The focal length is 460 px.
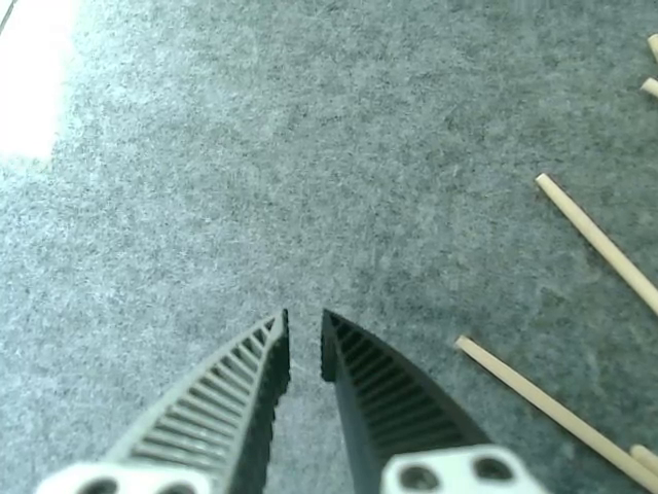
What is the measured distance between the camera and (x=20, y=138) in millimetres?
229

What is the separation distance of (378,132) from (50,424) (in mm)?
183

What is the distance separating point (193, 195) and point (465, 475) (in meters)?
0.170

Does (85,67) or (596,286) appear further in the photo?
(85,67)

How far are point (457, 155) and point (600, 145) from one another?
0.057 m

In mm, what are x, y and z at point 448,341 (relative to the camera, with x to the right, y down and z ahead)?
(47, 36, 178)

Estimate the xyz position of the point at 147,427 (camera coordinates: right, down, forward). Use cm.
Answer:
(-3.4, 3.4, 8.8)

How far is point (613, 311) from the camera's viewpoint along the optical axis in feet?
0.566

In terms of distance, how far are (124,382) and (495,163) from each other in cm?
17.7

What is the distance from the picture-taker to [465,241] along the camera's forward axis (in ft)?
0.611

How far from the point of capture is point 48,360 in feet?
0.647

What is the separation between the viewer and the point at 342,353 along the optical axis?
10.9cm

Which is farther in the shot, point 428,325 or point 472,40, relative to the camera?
point 472,40

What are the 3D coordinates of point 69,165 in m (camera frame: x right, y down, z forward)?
(-0.122, -0.039, 0.221)

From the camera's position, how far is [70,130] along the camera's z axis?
0.226 m

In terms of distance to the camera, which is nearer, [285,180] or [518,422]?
[518,422]

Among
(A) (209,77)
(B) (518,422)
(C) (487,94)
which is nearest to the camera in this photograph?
(B) (518,422)

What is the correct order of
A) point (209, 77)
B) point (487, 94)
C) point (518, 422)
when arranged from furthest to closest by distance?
point (209, 77)
point (487, 94)
point (518, 422)

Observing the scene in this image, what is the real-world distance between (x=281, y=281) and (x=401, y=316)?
5.1 centimetres

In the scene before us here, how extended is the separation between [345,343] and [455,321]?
0.265 feet

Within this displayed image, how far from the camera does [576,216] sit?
17.9 centimetres

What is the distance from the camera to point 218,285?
0.643ft

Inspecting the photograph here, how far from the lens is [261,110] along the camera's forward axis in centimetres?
21.4
